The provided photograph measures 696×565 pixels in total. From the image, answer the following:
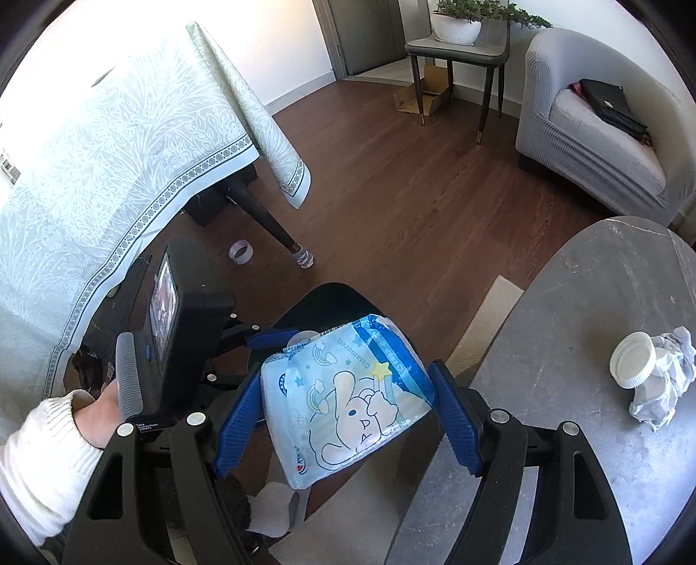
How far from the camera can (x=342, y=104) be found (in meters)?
1.341

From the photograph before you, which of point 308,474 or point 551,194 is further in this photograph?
point 551,194

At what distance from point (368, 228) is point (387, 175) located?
27.2 cm

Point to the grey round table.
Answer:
(587,304)

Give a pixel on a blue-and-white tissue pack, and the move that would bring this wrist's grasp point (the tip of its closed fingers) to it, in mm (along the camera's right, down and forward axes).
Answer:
[344, 391], offset (-2, 2, -29)

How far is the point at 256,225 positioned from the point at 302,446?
3.204 feet

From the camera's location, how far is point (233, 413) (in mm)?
79

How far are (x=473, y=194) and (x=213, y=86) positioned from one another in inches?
33.16

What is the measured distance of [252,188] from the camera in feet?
3.567

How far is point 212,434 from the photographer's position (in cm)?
6.9

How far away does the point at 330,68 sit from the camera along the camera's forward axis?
1.527 m

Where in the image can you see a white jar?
[635, 359]

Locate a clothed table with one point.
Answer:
(109, 152)

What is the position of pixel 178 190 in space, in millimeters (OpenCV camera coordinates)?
(-283, -171, 357)

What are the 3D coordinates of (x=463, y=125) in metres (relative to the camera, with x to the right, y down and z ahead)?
(0.568, -0.822, 1.030)

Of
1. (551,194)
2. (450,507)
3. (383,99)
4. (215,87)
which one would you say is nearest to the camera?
(450,507)

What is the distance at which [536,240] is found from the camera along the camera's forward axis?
26.96 inches

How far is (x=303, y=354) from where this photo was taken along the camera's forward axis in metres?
0.112

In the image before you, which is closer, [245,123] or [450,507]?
[450,507]

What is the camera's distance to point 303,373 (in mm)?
106

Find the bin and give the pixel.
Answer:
[322,300]

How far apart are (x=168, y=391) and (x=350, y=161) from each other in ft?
3.579
